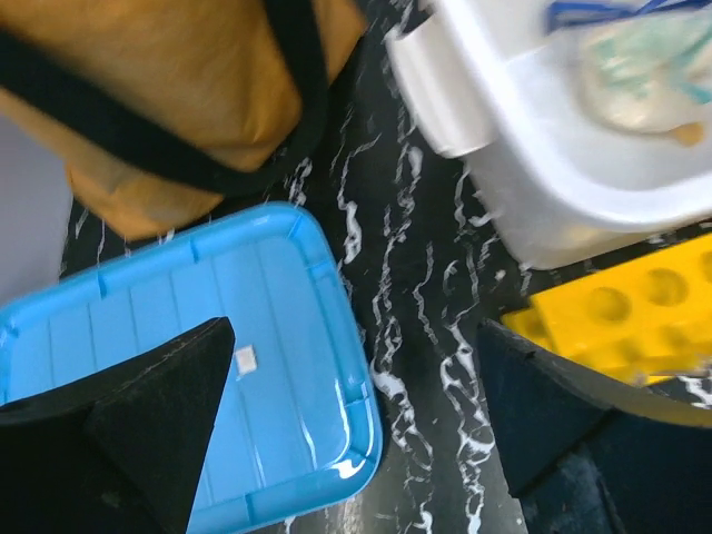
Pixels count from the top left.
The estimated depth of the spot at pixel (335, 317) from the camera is 35 cm.
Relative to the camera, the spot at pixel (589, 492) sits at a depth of 8 cm.
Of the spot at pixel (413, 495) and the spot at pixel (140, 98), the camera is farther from the spot at pixel (413, 495).
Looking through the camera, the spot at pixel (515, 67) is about 37 cm away.
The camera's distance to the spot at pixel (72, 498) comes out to 7 cm.
